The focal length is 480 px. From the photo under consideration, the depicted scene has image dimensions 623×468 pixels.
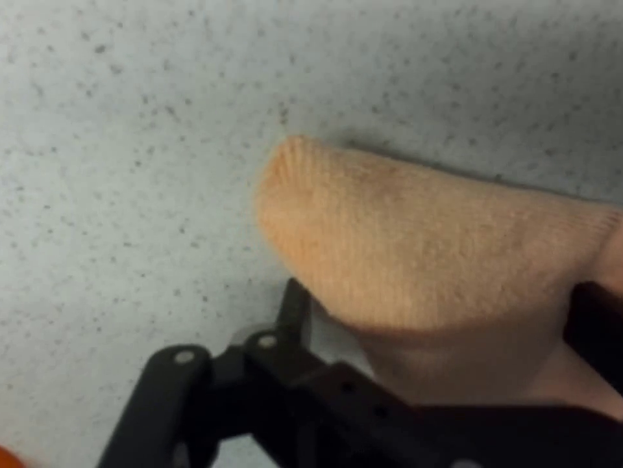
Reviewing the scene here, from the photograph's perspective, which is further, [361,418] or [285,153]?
[285,153]

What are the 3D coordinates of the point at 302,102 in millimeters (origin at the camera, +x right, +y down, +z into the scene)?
(-2, -36, 129)

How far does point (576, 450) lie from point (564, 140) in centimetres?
8.2

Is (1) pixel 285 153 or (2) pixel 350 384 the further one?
(1) pixel 285 153

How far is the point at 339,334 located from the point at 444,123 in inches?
3.19

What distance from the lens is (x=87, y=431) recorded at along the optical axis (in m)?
0.225

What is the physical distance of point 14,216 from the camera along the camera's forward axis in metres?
0.160

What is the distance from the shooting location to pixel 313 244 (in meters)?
0.138

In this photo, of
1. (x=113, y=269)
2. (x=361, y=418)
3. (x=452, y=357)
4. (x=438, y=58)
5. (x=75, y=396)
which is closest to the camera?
(x=361, y=418)

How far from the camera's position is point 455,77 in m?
0.121

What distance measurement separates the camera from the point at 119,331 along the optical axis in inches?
7.33

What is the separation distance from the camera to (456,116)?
127 mm

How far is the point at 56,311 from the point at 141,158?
78mm

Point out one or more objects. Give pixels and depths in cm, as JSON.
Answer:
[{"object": "speckled counter", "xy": [87, 195], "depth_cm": 15.3}]

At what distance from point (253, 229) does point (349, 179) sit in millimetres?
40

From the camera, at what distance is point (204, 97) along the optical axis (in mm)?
131

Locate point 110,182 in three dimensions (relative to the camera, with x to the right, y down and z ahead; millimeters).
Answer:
(-61, -16, 150)

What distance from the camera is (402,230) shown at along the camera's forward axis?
0.133m
